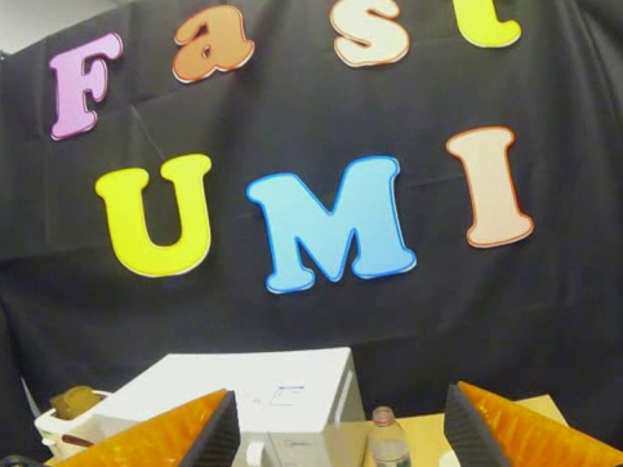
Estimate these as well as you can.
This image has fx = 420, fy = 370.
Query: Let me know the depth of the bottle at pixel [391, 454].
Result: 523 mm
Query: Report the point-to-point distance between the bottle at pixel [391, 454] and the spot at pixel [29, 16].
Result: 2841 mm
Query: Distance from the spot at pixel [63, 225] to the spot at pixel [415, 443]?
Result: 1071 mm
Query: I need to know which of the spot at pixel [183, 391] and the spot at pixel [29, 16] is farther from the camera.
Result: the spot at pixel [29, 16]
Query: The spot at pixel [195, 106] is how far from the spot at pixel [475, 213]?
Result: 733 mm
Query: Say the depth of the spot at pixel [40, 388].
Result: 941 mm
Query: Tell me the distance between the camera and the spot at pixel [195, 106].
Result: 958 mm
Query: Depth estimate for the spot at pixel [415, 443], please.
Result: 690 mm
